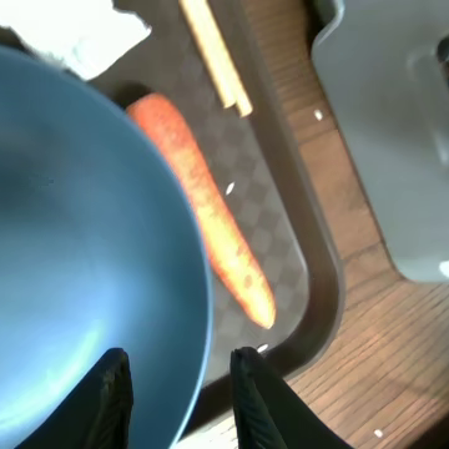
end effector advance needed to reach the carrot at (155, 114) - 0.123 m
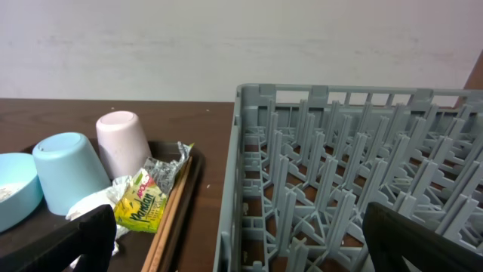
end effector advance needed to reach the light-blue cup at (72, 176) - 0.163 m
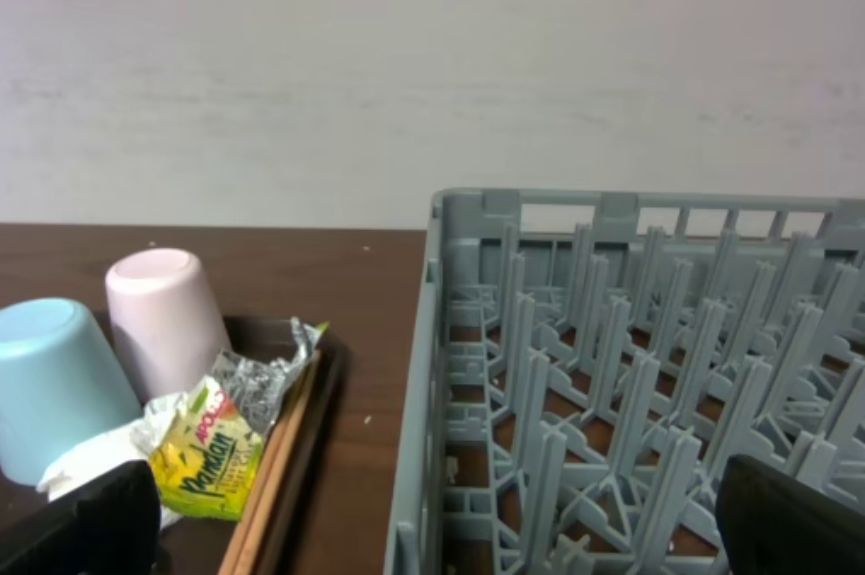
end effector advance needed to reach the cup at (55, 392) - 0.160 m
